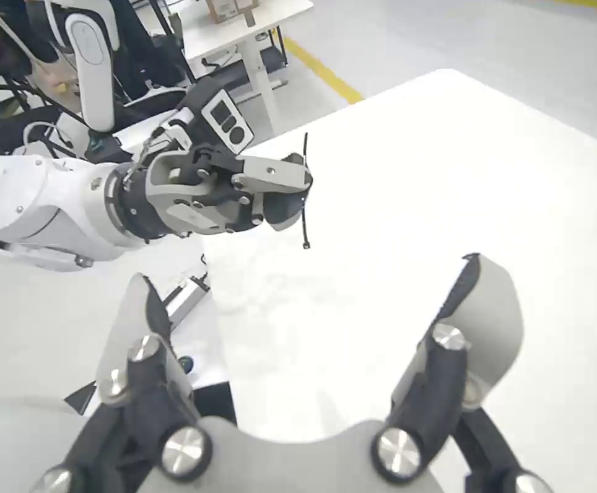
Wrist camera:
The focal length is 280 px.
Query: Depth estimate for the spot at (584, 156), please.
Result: 34.2 cm.
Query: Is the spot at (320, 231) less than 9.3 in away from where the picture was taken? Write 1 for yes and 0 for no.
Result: 0
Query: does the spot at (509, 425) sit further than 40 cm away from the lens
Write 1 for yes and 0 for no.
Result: 0
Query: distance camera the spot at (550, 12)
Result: 155.4 cm.
